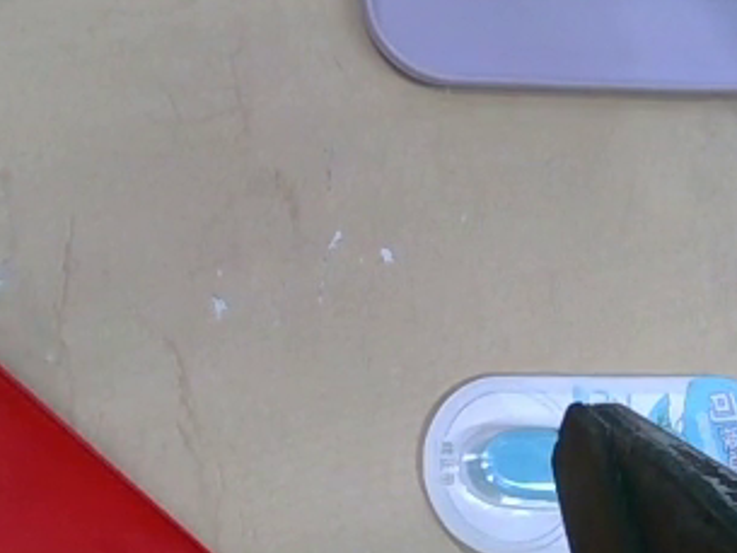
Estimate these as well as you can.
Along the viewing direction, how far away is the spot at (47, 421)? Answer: Roughly 14.1 in
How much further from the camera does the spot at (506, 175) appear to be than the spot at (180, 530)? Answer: Roughly 3.1 in
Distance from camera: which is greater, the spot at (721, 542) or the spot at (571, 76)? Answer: The spot at (571, 76)
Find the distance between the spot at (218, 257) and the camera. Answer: Roughly 15.5 in
